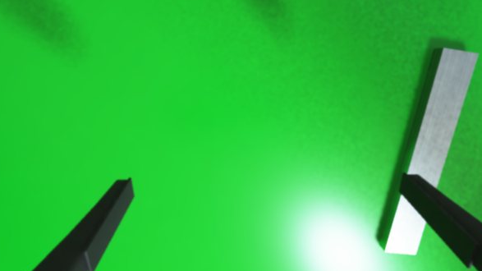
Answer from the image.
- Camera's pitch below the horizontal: 75 deg
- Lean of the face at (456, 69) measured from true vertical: 90 deg
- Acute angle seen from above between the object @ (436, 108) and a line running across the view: 82 deg
